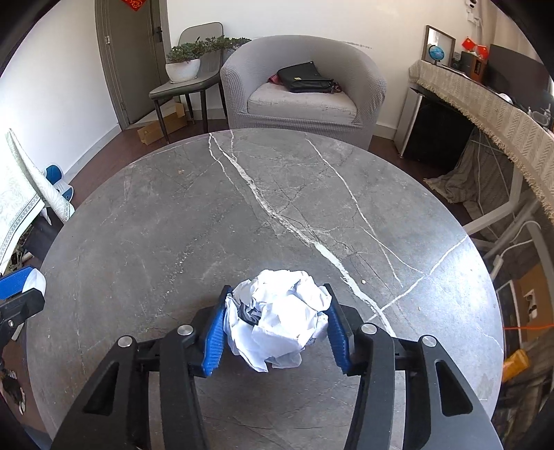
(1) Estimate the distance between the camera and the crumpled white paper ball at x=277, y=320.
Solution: That's 8.8 centimetres.
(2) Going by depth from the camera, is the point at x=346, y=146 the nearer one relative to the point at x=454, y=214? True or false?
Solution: True
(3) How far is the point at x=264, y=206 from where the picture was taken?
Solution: About 17.7 centimetres from the camera.
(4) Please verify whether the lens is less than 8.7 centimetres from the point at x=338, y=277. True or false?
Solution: False
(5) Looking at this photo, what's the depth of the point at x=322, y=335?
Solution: Maybe 9.2 centimetres.
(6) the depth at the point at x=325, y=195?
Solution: It's 18.5 centimetres away.
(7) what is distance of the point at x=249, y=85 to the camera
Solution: 77.9 centimetres, roughly.
